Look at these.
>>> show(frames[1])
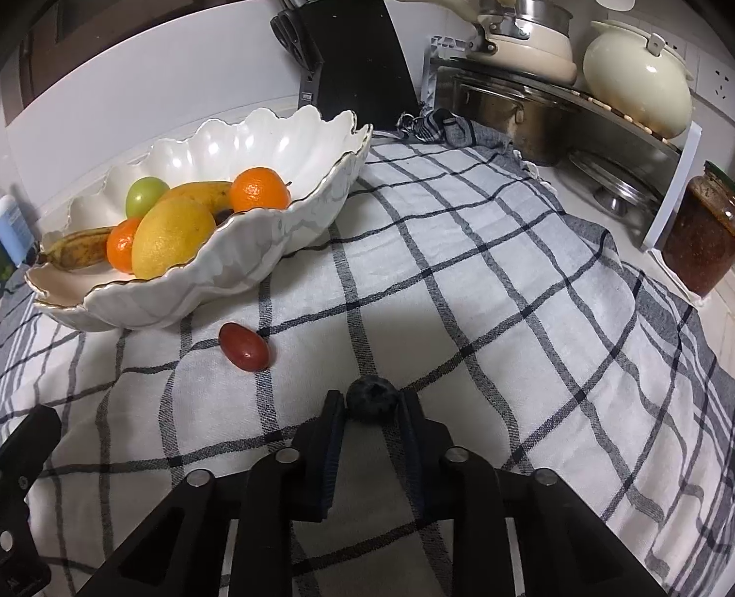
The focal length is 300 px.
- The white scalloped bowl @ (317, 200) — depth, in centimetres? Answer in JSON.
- {"estimate_cm": 13.5}
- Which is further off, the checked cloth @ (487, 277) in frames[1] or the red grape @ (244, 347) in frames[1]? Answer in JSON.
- {"estimate": "checked cloth"}
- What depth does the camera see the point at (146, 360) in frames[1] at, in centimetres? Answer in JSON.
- {"estimate_cm": 13.8}
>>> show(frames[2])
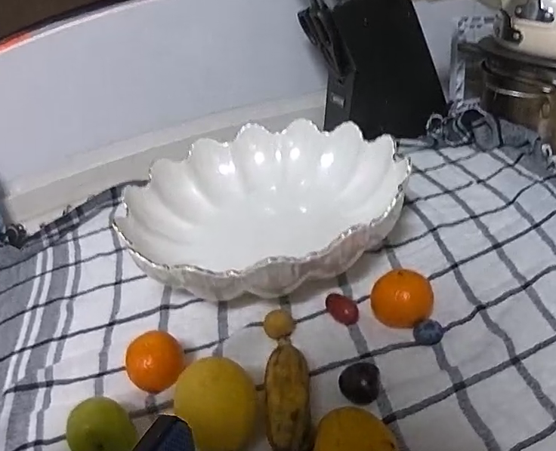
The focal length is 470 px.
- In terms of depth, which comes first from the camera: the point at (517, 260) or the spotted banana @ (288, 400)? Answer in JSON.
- {"estimate": "spotted banana @ (288, 400)"}
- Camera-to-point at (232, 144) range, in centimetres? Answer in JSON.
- {"estimate_cm": 55.9}
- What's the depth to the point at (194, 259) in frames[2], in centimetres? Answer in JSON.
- {"estimate_cm": 45.2}
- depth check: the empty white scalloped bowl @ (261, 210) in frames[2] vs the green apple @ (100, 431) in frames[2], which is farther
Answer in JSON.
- {"estimate": "empty white scalloped bowl"}
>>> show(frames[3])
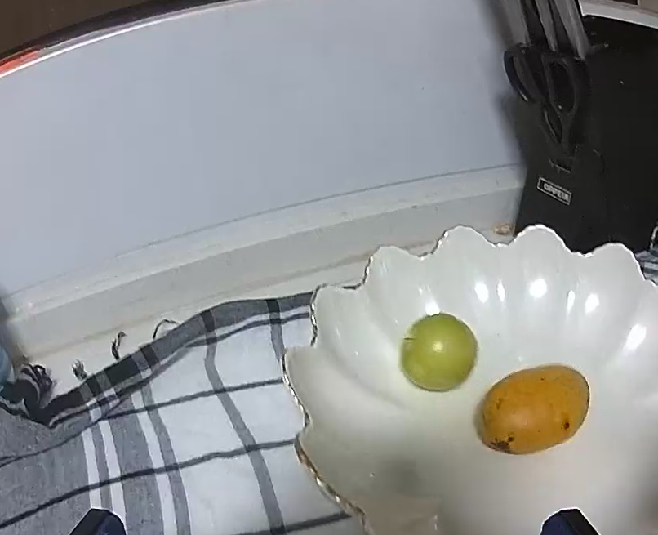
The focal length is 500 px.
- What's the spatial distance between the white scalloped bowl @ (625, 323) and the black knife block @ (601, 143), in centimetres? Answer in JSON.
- {"estimate_cm": 15.1}
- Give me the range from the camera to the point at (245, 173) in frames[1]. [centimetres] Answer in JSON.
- {"estimate_cm": 17.8}
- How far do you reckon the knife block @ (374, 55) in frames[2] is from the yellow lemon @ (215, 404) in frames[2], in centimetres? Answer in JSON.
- {"estimate_cm": 46.2}
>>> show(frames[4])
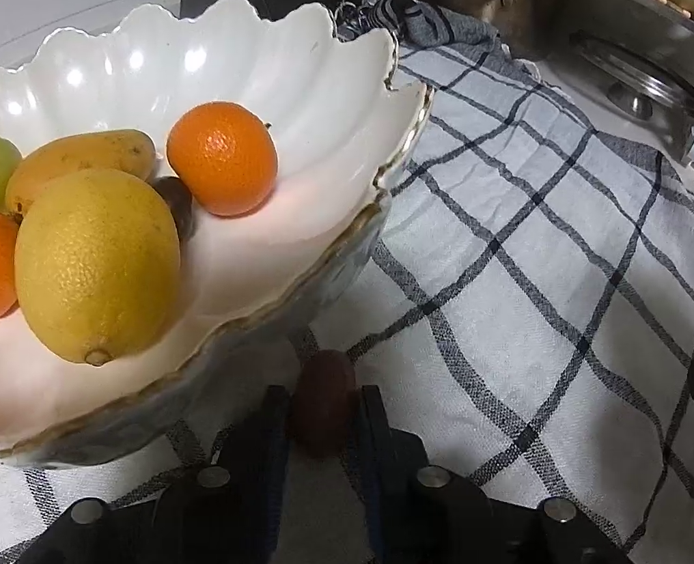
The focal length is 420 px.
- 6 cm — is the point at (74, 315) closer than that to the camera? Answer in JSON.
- {"estimate": false}
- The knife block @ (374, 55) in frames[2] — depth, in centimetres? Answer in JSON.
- {"estimate_cm": 55.2}
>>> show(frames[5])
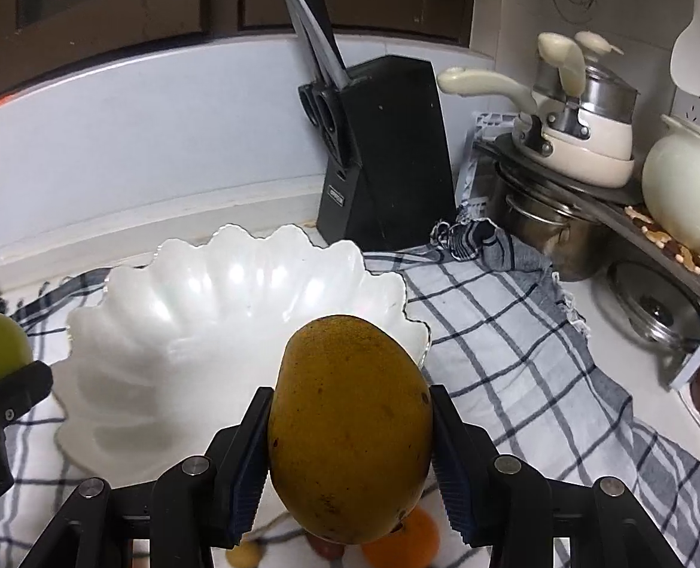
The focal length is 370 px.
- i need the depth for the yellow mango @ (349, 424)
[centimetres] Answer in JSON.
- {"estimate_cm": 8.7}
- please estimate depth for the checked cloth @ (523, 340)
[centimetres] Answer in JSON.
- {"estimate_cm": 34.0}
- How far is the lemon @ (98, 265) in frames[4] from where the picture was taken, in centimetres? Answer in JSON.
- {"estimate_cm": 9.4}
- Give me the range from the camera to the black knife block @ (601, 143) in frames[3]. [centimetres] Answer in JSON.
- {"estimate_cm": 36.3}
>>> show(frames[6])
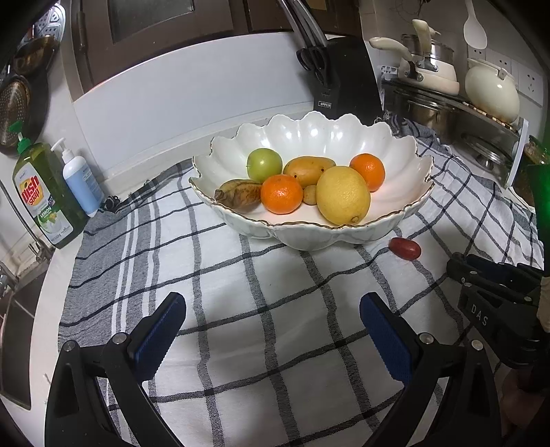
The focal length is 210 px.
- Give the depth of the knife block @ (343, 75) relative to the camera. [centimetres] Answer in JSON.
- {"estimate_cm": 30.6}
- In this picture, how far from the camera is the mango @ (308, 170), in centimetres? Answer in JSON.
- {"estimate_cm": 23.9}
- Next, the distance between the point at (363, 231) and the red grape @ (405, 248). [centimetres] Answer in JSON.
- {"estimate_cm": 7.4}
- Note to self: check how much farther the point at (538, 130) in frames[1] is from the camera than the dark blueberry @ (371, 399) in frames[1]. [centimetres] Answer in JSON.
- {"estimate_cm": 20.0}
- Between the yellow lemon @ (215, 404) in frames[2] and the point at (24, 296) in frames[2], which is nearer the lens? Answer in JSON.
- {"estimate": "yellow lemon @ (215, 404) in frames[2]"}
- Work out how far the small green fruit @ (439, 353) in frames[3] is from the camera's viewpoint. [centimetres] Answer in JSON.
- {"estimate_cm": 28.8}
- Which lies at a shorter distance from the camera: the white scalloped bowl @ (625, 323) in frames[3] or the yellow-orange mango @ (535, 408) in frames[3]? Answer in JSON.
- {"estimate": "yellow-orange mango"}
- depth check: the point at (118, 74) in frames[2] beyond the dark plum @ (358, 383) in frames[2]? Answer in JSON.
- {"estimate": true}
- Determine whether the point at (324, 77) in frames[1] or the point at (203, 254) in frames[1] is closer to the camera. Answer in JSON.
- {"estimate": "point at (203, 254) in frames[1]"}
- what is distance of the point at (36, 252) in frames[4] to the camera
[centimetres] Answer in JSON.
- {"estimate_cm": 9.1}
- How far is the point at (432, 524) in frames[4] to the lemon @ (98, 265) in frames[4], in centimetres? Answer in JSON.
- {"estimate_cm": 9.7}
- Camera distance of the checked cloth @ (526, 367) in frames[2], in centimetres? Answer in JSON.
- {"estimate_cm": 28.2}
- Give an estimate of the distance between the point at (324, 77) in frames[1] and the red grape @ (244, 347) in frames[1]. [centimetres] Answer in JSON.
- {"estimate_cm": 32.9}
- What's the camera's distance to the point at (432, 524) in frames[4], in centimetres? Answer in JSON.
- {"estimate_cm": 6.9}
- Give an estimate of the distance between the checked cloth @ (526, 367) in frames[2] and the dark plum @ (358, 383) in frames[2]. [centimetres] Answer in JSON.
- {"estimate_cm": 12.3}
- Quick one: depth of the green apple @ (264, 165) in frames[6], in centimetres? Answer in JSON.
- {"estimate_cm": 25.4}
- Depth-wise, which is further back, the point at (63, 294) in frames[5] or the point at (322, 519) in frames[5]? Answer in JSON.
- {"estimate": "point at (63, 294) in frames[5]"}
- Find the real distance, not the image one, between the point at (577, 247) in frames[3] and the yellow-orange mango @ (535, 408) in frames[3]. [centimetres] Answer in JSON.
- {"estimate_cm": 22.3}
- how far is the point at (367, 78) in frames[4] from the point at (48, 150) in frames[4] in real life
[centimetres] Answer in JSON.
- {"estimate_cm": 14.3}
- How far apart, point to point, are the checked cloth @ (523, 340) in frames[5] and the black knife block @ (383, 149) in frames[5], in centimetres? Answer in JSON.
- {"estimate_cm": 24.1}
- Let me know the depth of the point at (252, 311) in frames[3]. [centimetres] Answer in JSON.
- {"estimate_cm": 39.8}
